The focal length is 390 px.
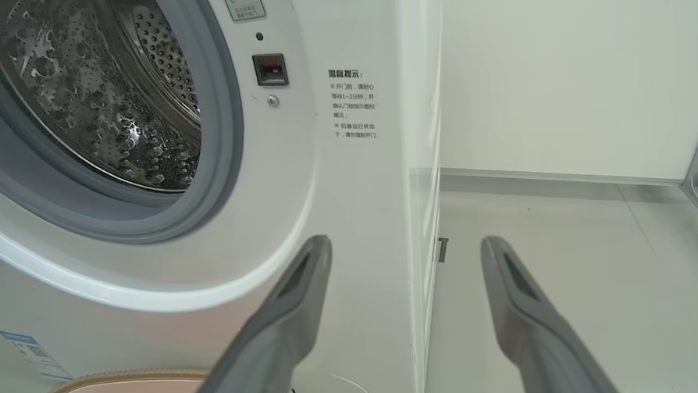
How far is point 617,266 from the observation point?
701 mm

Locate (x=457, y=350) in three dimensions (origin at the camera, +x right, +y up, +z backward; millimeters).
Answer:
(171, -245, -588)

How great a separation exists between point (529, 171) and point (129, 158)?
817mm

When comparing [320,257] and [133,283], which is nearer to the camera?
[320,257]

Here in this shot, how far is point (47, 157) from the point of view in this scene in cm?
44.7

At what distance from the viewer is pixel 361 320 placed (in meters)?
0.366

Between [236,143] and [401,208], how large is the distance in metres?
0.138

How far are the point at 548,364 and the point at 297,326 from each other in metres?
0.049

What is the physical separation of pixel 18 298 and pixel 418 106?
52.9cm

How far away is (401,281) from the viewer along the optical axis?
0.326 meters

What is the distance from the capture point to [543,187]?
96.9cm

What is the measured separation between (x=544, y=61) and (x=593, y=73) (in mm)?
104

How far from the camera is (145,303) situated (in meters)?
0.436

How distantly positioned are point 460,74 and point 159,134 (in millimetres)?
595

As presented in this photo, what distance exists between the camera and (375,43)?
0.745ft

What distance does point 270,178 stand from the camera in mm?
321

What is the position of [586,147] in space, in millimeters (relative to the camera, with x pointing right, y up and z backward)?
(542, 113, -830)

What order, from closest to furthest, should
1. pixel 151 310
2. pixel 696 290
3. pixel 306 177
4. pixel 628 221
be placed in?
1. pixel 306 177
2. pixel 151 310
3. pixel 696 290
4. pixel 628 221

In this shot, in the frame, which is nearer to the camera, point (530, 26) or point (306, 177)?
point (306, 177)

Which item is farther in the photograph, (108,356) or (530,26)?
(530,26)

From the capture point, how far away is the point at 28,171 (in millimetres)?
420

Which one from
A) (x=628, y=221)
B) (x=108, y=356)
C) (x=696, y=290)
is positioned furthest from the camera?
(x=628, y=221)

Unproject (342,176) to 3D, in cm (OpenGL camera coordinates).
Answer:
(-0.4, 1.4, -28.2)
